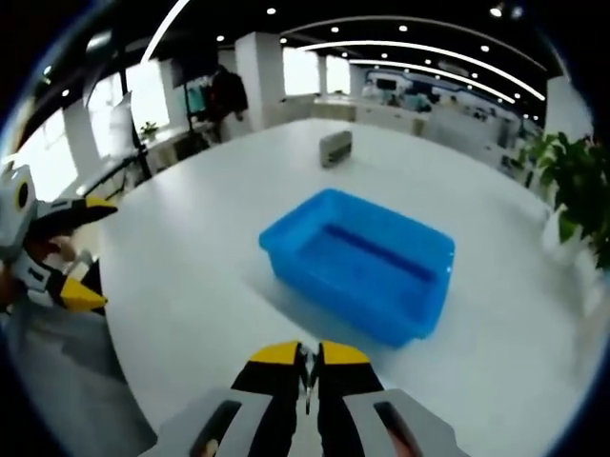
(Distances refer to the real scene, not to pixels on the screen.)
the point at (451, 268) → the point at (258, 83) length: 423.2 cm
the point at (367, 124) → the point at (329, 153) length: 244.1 cm
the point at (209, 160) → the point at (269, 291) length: 54.6 cm
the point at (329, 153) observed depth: 40.7 cm
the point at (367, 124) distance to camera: 226.6 cm
